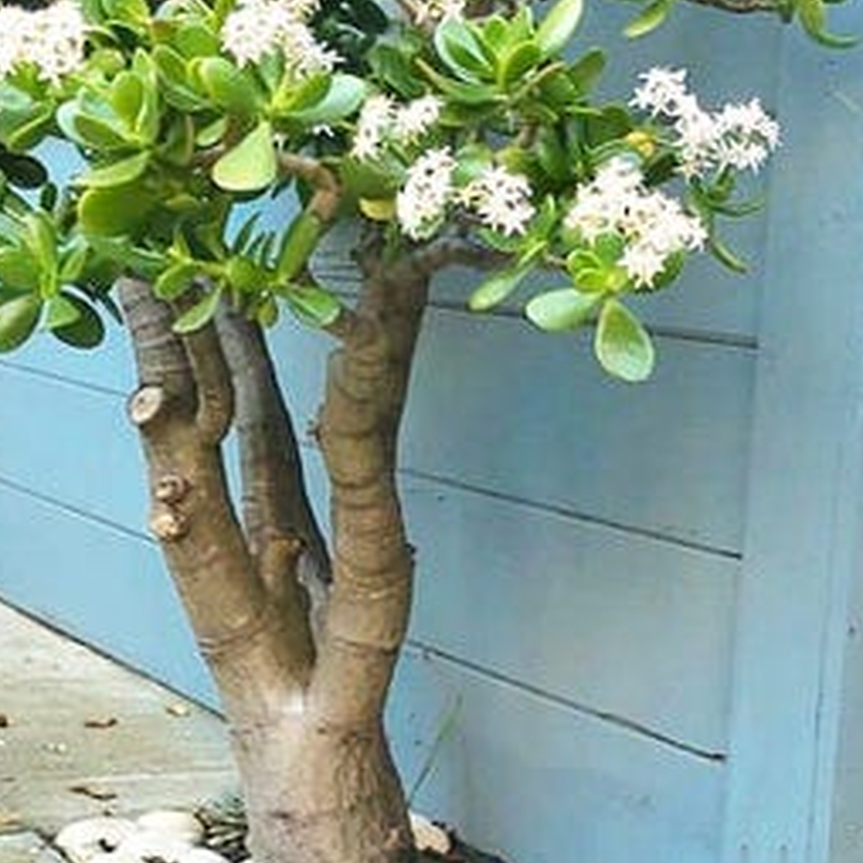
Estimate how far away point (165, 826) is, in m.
1.76
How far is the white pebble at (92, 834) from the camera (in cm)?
172.0
